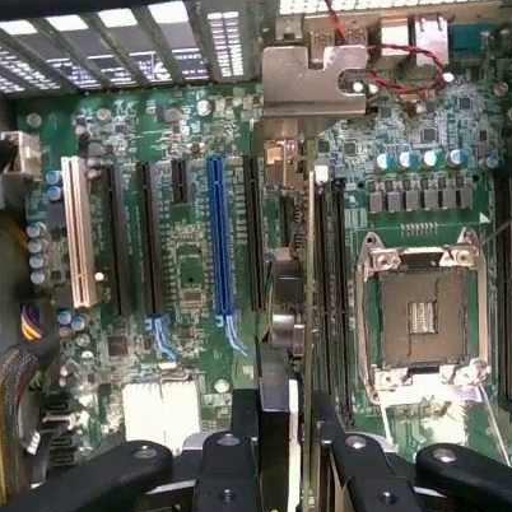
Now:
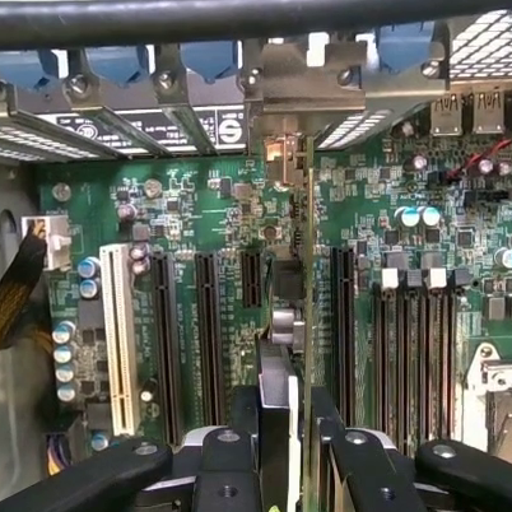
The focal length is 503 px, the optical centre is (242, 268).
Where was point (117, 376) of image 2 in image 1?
[76, 259]
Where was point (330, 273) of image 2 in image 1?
[243, 178]
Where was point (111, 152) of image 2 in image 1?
[72, 85]
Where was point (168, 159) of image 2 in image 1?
[116, 93]
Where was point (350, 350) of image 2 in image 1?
[259, 239]
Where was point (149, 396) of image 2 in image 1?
[101, 277]
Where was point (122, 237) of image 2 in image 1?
[81, 153]
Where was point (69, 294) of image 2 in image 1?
[40, 201]
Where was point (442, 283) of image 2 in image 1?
[325, 177]
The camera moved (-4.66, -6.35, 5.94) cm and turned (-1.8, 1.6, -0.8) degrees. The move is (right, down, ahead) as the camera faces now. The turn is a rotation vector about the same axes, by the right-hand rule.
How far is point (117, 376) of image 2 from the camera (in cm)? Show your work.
In image 1: (76, 259)
Lens distortion: small
With the camera's turn undone = (76, 259) rotated by (1.8, -1.6, 0.8) degrees = (60, 241)
Shift in y = 241 - 376 = -135 px
Pixels from centre = 241 - 268 = -27 px
Depth = (focal length × move down - pixels from centre × move ahead) / shift = (503 × (-6.35) - (-27) × 5.94) / (-135) = (-3194.05 - (-160.38)) / (-135) = -3033.67 / (-135) = 22.5 cm
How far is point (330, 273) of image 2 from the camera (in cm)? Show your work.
In image 1: (243, 178)
Lens distortion: small
With the camera's turn undone = (243, 178) rotated by (1.8, -1.6, 0.8) degrees = (230, 161)
Shift in y = 161 - 273 = -112 px
Pixels from centre = 161 - 268 = -107 px
Depth = (focal length × move down - pixels from centre × move ahead) / shift = (503 × (-6.35) - (-107) × 5.94) / (-112) = (-3194.05 - (-635.58)) / (-112) = -2558.47 / (-112) = 22.8 cm
